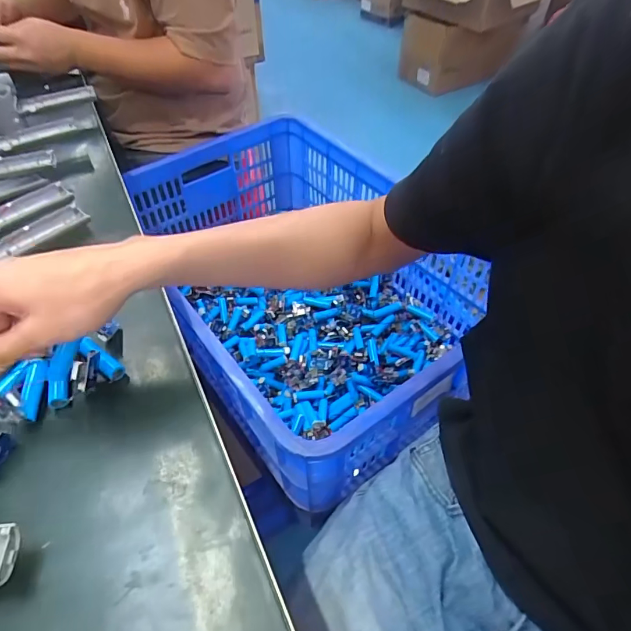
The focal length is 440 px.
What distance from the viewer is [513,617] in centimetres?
36.3

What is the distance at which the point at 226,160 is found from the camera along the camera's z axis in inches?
32.38

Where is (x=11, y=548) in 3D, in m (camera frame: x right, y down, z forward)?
(-0.184, 0.141, 0.254)

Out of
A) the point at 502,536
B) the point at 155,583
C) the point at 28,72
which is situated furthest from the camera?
the point at 28,72

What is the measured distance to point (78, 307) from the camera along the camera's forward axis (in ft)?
0.90

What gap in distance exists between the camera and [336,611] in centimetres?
40.2

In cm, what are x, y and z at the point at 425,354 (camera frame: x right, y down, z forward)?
(17.4, 6.3, 71.5)

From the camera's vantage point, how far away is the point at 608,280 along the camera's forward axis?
10.37 inches

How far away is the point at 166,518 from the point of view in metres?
0.29

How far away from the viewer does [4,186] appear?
48.9 centimetres

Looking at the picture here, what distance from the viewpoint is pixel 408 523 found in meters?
0.43

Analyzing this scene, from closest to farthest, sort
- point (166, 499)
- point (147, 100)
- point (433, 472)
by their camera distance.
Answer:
1. point (166, 499)
2. point (433, 472)
3. point (147, 100)

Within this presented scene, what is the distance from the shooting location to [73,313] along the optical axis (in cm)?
27.3

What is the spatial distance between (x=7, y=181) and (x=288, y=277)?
1.217 feet

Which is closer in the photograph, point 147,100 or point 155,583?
point 155,583

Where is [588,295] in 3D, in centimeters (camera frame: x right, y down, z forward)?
(16.3, -1.1, 27.4)

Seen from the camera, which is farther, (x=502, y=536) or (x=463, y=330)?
(x=463, y=330)

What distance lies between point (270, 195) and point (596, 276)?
735mm

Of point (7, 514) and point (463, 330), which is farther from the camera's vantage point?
point (463, 330)

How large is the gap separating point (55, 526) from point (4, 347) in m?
0.13

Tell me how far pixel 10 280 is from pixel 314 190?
675mm

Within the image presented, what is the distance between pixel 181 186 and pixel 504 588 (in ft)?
2.42

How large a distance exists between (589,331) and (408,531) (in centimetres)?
25.5
